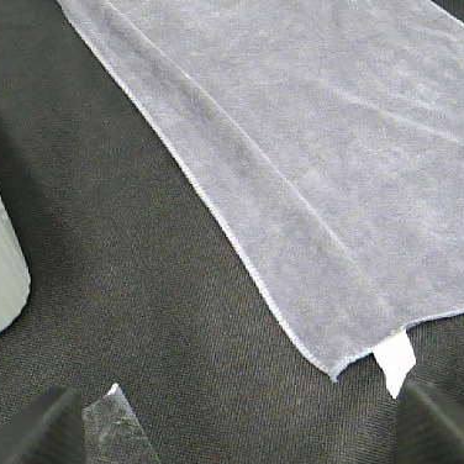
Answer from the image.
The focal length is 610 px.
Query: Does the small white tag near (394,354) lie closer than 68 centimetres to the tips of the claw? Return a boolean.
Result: True
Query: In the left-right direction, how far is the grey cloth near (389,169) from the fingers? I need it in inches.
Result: 4.7 to the right
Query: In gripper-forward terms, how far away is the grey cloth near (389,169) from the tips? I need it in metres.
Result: 0.356
